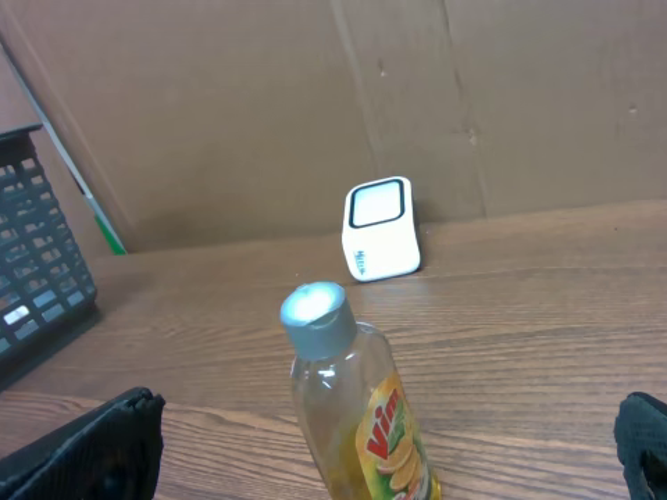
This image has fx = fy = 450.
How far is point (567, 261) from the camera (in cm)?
48.1
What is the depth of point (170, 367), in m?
0.498
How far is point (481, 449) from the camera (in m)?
0.301
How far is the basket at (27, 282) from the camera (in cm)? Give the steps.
Physical size ≈ 30.9 cm
Edge pixels: (28, 127), (28, 363)
Apparent size = 363 − 127 = 236 px
Depth = focal length × physical size / apparent size = 450 × 30.9 / 236 = 58.9 cm
